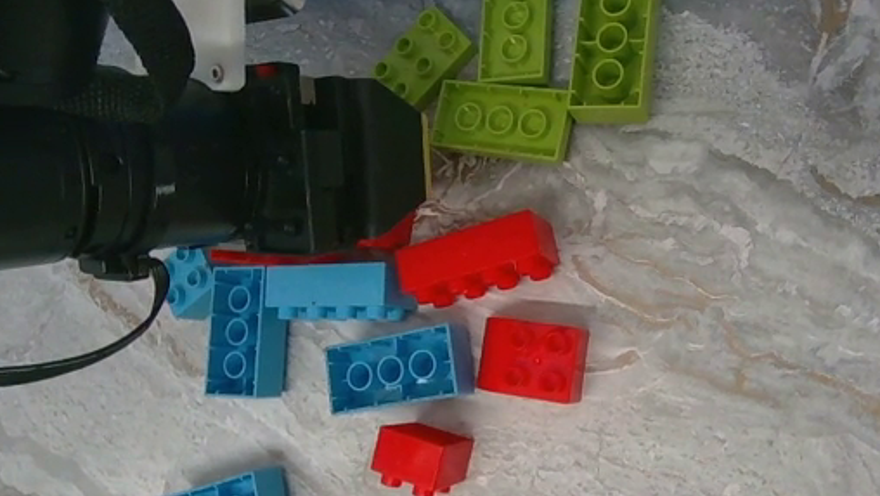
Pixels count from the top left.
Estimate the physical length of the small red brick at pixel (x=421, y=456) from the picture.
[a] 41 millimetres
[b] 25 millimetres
a
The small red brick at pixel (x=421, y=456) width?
28 millimetres
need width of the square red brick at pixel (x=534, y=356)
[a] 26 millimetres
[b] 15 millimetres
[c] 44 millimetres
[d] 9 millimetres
c
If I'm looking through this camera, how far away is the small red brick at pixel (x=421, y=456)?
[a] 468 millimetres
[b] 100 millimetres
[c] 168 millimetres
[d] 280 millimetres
d
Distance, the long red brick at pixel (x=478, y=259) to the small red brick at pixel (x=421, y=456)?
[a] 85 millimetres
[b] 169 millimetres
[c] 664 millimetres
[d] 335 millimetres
a
